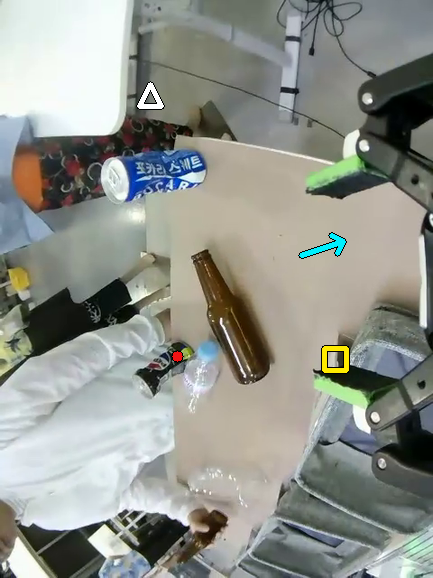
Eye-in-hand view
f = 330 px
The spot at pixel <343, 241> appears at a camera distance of 33.4 cm.
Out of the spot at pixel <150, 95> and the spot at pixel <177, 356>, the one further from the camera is the spot at pixel <150, 95>.
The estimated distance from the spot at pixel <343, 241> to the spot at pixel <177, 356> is 34.8 cm.
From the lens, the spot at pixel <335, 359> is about 38.5 cm away.
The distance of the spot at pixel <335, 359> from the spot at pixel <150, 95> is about 164.3 cm.
